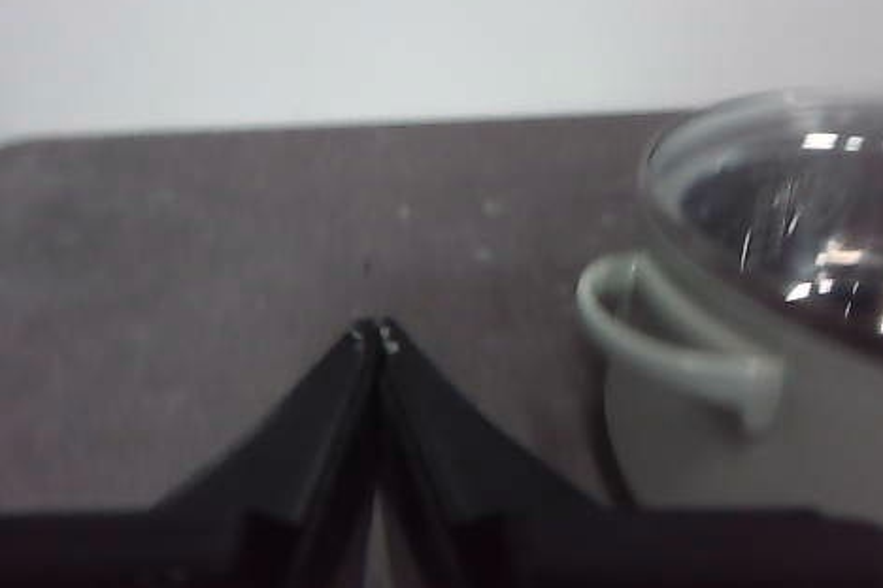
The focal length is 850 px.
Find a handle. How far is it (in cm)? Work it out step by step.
Position in the image: (727, 372)
Endpoints: (583, 272), (772, 419)
Span in the image = √((772 − 583)² + (419 − 272)²) = 239 px
Physical span ≈ 7.2 cm
Distance from the camera = focal length × physical span ÷ span in the image = 850 × 7.2 ÷ 239 = 25.6 cm
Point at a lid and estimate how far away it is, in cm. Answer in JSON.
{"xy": [819, 202], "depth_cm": 38.6}
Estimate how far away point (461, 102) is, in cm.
83.1
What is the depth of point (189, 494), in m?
0.083
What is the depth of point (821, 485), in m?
0.245
